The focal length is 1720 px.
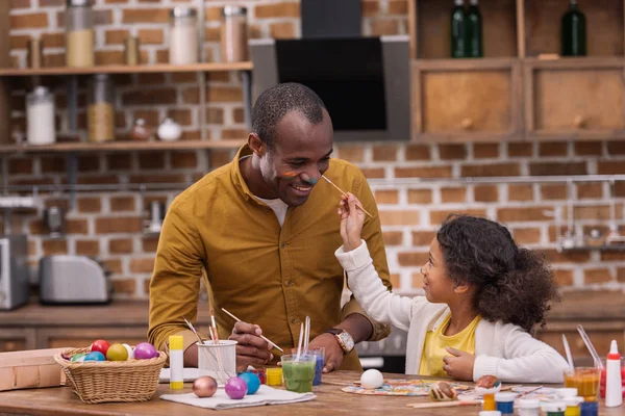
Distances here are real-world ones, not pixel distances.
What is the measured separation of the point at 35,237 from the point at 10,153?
0.42 meters

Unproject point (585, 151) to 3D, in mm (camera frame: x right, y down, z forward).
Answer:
(1234, -256, 7767)

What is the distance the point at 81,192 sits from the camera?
8.01m

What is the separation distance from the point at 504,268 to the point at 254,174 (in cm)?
69

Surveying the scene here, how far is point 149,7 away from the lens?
7.91 m

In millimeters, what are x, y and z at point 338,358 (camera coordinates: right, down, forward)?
(62, 369, 4213)

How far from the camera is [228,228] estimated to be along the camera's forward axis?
4.51 m

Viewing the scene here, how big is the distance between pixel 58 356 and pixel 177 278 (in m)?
0.67

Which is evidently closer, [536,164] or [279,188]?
[279,188]

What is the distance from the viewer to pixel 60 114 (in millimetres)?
7964

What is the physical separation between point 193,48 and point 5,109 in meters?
0.95

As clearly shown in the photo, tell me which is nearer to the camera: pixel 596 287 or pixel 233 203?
pixel 233 203

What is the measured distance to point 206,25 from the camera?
25.8 feet

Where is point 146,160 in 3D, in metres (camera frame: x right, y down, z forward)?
(-0.77, -0.22, 7.97)

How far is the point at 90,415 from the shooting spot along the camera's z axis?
3453 millimetres

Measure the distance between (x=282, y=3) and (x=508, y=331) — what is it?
3927 millimetres

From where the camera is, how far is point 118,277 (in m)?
7.99

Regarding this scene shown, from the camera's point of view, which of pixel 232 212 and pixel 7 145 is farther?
pixel 7 145

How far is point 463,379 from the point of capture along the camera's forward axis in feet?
12.8

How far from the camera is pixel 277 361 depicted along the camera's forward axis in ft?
14.9

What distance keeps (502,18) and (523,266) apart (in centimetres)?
354
